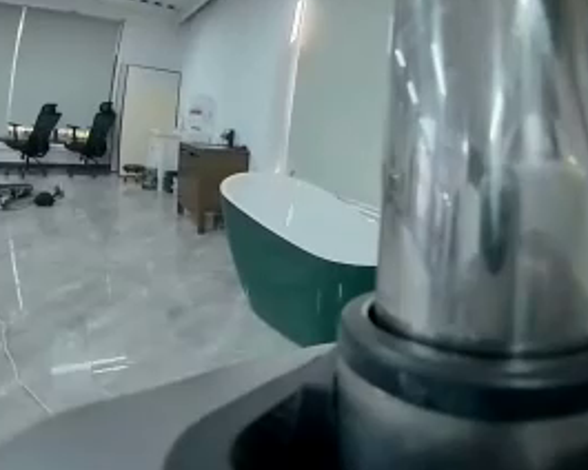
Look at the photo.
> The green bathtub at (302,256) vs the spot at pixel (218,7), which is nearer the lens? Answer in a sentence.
In this photo, of the green bathtub at (302,256) and the spot at pixel (218,7), the one closer to the camera is the green bathtub at (302,256).
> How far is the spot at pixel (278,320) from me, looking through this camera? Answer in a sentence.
In camera coordinates, the spot at pixel (278,320) has a depth of 5.7 feet.
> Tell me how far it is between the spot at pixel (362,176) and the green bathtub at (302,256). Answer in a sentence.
The 3D distance between the spot at pixel (362,176) and the green bathtub at (302,256) comes to 3.5 feet.
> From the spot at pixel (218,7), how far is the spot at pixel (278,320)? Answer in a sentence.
Taking depth into account, the spot at pixel (218,7) and the spot at pixel (278,320) are 14.3 feet apart.
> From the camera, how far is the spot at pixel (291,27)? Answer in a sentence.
In camera coordinates, the spot at pixel (291,27) has a depth of 8.9 feet.
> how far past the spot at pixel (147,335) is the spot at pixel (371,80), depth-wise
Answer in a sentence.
Behind the spot at pixel (147,335), at a greater camera distance, sits the spot at pixel (371,80), by 1.4 feet.
